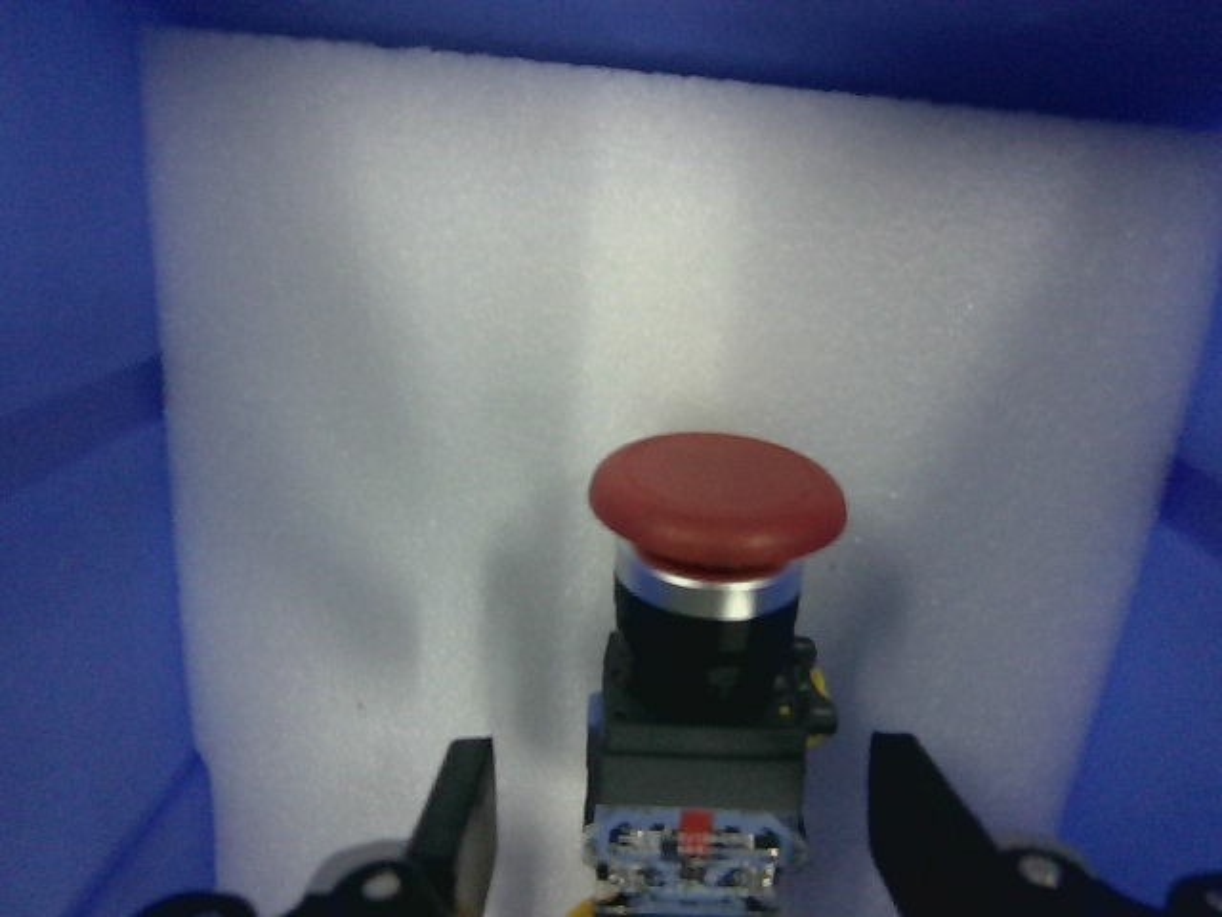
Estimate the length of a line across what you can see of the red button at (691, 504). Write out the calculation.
True size ≈ 3.8 cm
Endpoints: (592, 504), (844, 504)
Apparent size = 844 - 592 = 252 px
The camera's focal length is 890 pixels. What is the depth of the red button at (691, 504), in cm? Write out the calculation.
Distance from the camera = focal length × true size / apparent size = 890 × 3.8 / 252 = 13.4 cm
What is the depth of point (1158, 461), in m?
0.152
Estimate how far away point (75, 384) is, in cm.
13.3
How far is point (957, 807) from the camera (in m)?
0.125
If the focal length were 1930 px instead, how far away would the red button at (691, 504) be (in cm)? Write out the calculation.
Distance from the camera = focal length × true size / apparent size = 1930 × 3.8 / 252 = 29.1 cm
